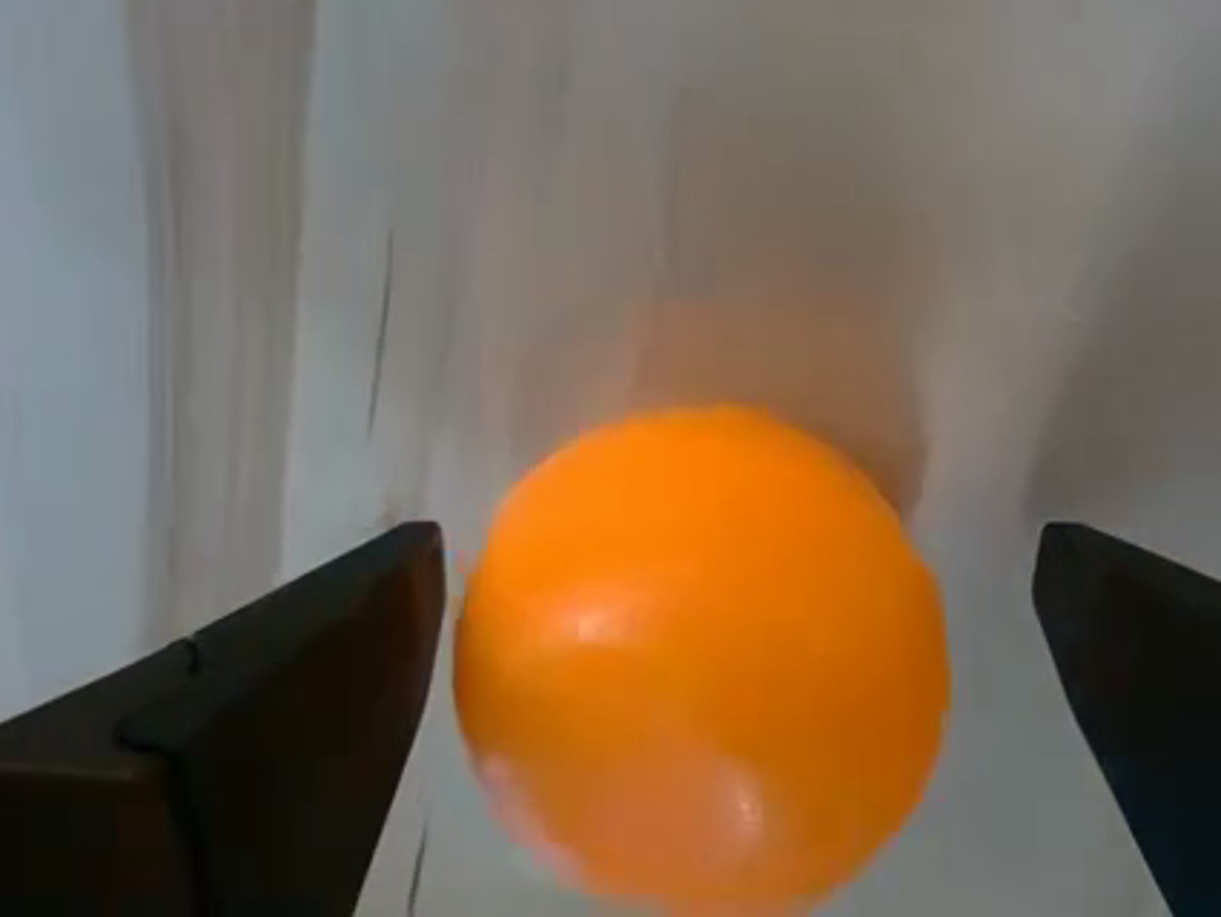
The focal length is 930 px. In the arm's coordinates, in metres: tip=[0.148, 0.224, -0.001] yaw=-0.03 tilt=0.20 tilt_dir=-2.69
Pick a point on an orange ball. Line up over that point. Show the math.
Orange ball: at (700, 651)
Spot straight below the gripper: (763, 571)
Gap right in the image ≈ -0.003 m
Gap up in the image ≈ 0.008 m (measured parallel to the ground, though from here the point appears below the landing spot)
Image right, in the arm's axes = (cos(yaw), sin(yaw)) = (cos(-0.03), sin(-0.03)) = (1.000, -0.030)
Image up, in the arm's axes = (-sin(yaw), cos(yaw)) = (0.030, 1.000)
Move = gap right · image right + gap up · image up = -0.003 · (1.000, -0.030) + 0.008 · (0.030, 1.000) = (-0.003, 0.008) m
Goal = tip + move = (0.148, 0.224) + (-0.003, 0.008) = (0.145, 0.232) m
Distance to move = √((-0.003)² + 0.008²) = 0.009 m
Already lined up (within 0.02 m)? 0.009 < 0.02, so yes
